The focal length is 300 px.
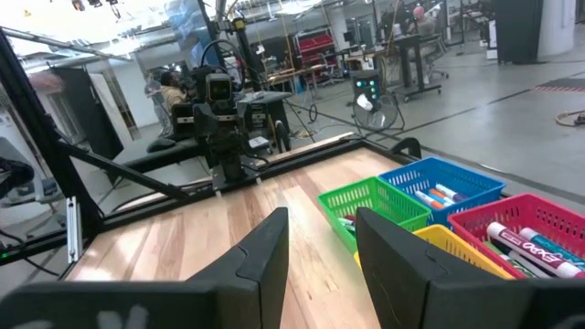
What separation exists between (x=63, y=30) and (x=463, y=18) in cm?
581.9

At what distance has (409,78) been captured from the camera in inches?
179.31

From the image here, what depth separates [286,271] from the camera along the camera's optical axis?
94 mm

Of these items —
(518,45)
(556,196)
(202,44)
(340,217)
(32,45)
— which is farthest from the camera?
(518,45)

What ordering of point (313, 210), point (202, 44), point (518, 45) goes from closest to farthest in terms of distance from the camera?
point (313, 210) → point (202, 44) → point (518, 45)

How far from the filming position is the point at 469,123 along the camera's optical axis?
10.141 ft

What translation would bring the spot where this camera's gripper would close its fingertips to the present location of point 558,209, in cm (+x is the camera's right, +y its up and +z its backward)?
(28.6, -3.1, -21.7)

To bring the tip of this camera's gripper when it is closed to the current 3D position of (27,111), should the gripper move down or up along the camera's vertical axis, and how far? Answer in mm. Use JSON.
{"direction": "up", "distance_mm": 130}

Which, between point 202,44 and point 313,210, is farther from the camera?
point 202,44

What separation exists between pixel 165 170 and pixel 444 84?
16.312 feet

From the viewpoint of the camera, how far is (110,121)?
12.766 feet

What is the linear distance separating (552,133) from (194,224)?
3.007m

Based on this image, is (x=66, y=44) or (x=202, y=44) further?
(x=66, y=44)

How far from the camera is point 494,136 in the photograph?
2.664 metres

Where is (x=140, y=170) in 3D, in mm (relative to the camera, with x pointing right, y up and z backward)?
(-563, -19, -1083)

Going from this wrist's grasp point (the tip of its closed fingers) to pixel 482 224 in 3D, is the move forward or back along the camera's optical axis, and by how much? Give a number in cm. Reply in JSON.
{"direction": "forward", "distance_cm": 24.9}

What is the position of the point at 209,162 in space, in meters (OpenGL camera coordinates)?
(-0.224, 0.008, -0.793)

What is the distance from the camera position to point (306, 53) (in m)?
4.655

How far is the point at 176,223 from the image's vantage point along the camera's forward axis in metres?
0.662

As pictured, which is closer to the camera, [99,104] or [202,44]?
[202,44]

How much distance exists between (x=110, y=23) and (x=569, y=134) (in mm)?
5283

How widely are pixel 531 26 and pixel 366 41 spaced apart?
7.596ft

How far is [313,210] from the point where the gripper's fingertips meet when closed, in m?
0.465

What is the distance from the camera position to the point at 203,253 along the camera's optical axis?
1.696ft

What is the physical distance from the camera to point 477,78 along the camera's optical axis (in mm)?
4719

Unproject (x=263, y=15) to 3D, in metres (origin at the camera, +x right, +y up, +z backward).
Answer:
(-0.444, 2.232, -4.400)

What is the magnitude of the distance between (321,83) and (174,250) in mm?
4579
